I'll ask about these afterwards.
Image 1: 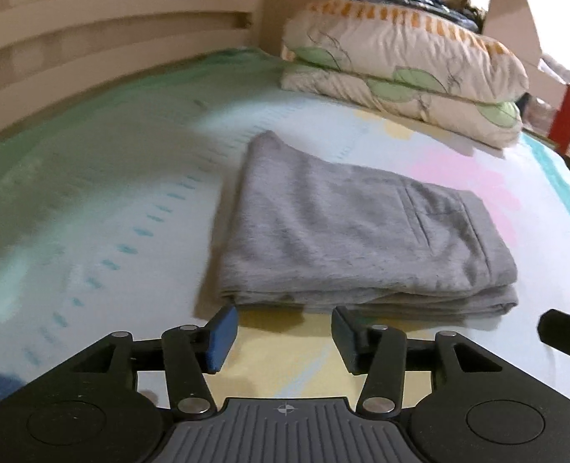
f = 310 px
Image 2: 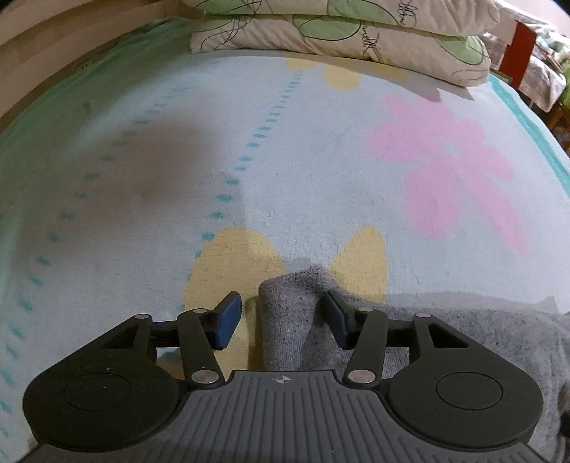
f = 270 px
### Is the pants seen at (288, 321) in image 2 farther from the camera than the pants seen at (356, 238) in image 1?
No.

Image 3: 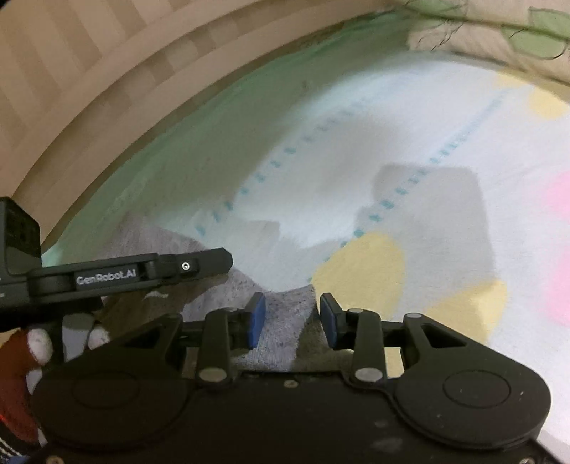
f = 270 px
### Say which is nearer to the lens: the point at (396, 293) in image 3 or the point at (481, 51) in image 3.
point at (396, 293) in image 3

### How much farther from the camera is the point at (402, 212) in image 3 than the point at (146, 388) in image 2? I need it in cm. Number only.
14.8

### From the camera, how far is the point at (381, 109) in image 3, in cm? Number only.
29.6

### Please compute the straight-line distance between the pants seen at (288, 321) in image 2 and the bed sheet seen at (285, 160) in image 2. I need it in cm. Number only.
14.7

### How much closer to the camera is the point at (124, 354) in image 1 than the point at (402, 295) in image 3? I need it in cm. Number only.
8.3

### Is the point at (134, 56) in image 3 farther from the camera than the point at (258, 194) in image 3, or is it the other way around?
point at (134, 56) in image 3

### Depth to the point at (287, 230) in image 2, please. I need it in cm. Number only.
18.6

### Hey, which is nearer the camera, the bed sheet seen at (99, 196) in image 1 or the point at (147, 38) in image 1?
bed sheet seen at (99, 196) in image 1

